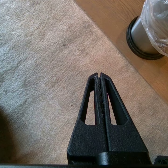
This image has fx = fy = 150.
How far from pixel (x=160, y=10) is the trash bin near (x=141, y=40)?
Around 226 millimetres

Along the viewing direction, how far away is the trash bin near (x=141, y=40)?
Around 677 millimetres

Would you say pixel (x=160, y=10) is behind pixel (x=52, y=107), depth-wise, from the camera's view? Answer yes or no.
No

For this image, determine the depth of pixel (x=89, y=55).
Around 730 millimetres

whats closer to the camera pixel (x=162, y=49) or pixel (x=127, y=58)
Pixel (x=162, y=49)

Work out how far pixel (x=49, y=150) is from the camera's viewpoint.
Around 650 millimetres

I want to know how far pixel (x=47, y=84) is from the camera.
Around 701 millimetres

